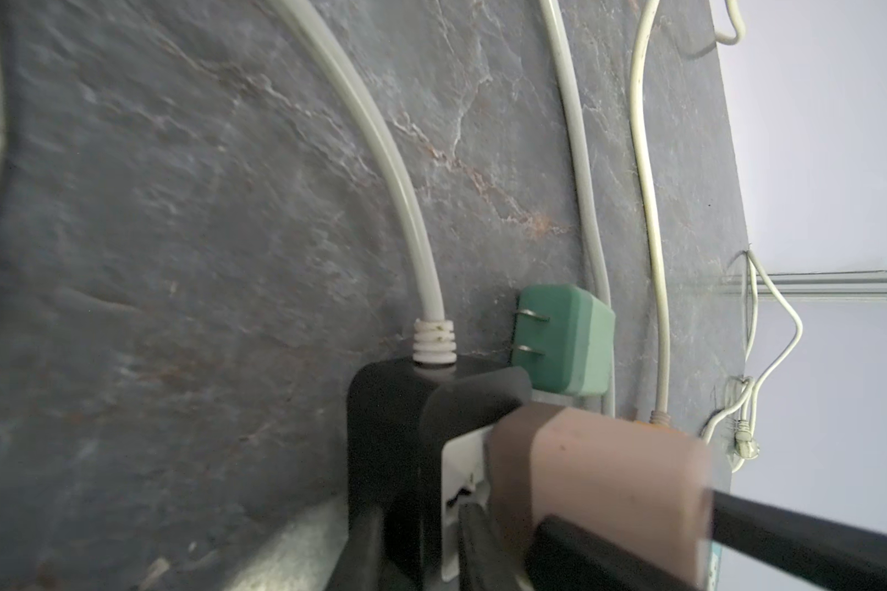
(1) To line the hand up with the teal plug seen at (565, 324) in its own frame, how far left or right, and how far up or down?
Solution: right 6.2 cm, up 2.0 cm
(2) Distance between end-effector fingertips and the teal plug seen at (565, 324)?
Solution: around 9.3 cm
